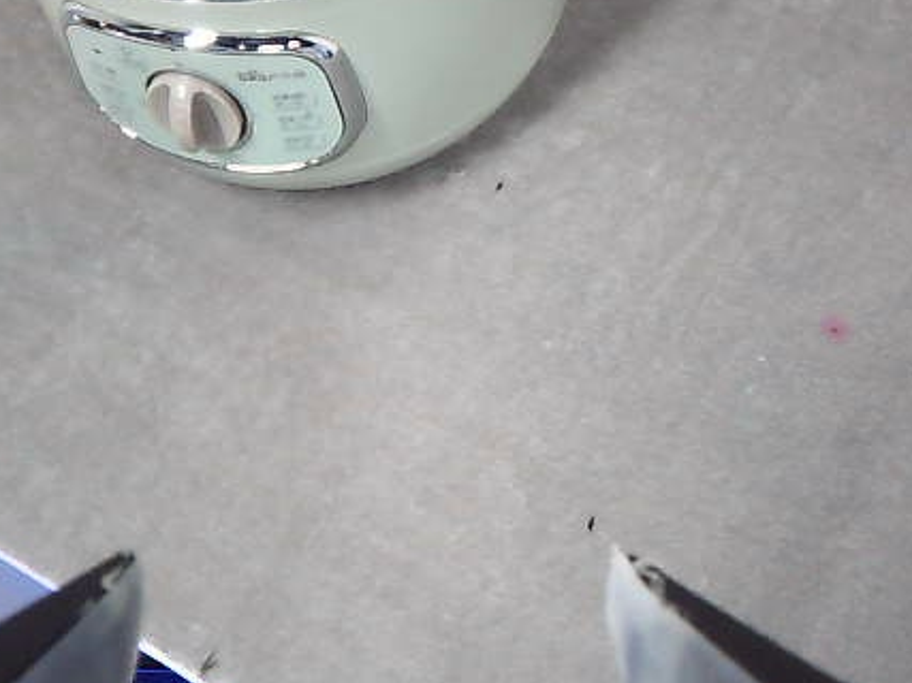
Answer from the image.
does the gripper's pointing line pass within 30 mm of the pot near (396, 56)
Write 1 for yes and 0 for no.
0

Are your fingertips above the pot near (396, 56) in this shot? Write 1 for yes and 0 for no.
0.

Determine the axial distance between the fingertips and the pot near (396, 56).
Looks like 274 mm.

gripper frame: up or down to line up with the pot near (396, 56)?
Shift up.

